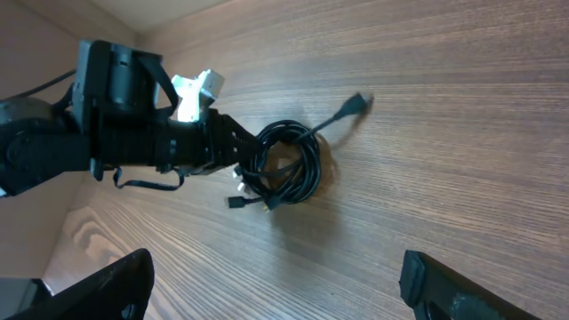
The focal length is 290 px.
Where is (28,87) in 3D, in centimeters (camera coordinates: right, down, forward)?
(-65.3, -18.5, 73.5)

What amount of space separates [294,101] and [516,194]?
0.290 m

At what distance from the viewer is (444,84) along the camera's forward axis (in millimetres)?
316

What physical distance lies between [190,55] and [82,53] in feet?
1.457

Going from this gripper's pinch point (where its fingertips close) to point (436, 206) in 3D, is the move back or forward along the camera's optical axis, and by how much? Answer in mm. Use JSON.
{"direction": "forward", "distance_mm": 191}

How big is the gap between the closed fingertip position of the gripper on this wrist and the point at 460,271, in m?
0.242

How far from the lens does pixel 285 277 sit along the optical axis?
36.0 cm

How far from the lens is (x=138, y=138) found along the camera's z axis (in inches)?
11.66

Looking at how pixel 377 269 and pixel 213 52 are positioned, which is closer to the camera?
pixel 377 269

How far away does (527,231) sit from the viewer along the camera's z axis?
241 millimetres

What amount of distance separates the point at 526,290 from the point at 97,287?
0.301 meters

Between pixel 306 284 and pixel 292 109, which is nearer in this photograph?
pixel 306 284

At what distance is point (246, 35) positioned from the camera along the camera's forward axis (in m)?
0.565

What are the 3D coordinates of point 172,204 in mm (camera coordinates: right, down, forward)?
(-205, 84, 544)

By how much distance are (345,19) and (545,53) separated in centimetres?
24.6

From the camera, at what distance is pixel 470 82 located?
0.301m

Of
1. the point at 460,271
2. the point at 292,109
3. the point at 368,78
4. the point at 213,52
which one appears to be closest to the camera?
the point at 460,271

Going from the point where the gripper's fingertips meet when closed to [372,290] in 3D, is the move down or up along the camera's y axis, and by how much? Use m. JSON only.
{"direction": "down", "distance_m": 0.101}

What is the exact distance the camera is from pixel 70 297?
0.203 feet

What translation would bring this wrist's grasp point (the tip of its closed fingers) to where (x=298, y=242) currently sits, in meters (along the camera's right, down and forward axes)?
(0.021, 0.070, 0.270)

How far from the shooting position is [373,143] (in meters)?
0.345

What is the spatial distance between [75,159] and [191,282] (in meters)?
0.280

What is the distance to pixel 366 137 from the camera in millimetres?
353

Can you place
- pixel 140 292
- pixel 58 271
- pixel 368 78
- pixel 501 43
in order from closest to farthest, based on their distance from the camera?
pixel 140 292
pixel 501 43
pixel 368 78
pixel 58 271

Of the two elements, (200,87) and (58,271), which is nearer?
(200,87)

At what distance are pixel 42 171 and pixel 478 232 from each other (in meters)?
0.388

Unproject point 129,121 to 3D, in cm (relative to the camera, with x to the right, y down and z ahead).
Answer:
(-15.3, -3.8, 28.8)
